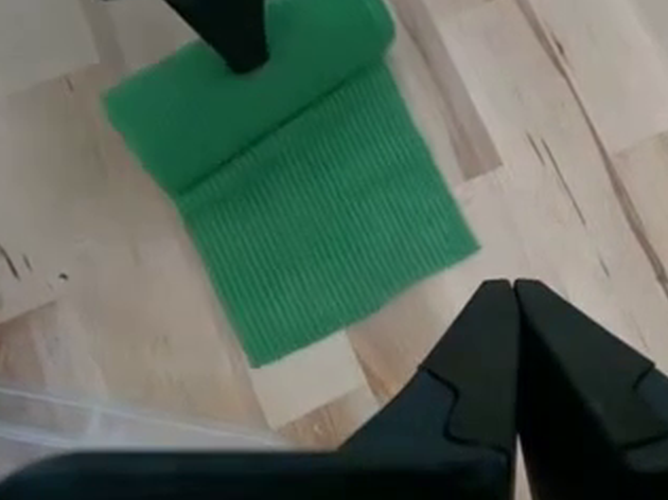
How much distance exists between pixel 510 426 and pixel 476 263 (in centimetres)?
21.8

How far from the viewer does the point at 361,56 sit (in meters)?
0.280

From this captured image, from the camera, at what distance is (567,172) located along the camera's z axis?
0.281 m

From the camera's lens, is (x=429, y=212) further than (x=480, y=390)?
Yes

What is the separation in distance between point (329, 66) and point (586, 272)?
135mm

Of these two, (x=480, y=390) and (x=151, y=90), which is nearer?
(x=480, y=390)

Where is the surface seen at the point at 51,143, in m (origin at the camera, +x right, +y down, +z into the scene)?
(-0.109, -0.043, 0.288)

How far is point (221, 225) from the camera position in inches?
11.09

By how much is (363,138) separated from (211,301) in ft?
0.289

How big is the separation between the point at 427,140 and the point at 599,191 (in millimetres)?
76

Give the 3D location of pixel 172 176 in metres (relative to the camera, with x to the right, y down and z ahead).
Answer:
(-0.061, -0.029, 0.279)

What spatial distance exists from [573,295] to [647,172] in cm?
6.4

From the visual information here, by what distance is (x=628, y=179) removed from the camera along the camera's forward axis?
0.280 m

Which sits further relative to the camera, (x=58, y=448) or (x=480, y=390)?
(x=58, y=448)

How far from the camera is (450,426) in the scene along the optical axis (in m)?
0.063

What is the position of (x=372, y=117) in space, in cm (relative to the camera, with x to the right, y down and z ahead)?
(1.6, -5.5, 28.6)

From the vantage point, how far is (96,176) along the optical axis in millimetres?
286

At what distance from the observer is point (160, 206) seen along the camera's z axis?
0.930 feet

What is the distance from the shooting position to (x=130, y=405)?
274 mm

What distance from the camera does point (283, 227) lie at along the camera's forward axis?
0.922ft

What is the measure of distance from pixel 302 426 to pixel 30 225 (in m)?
0.129
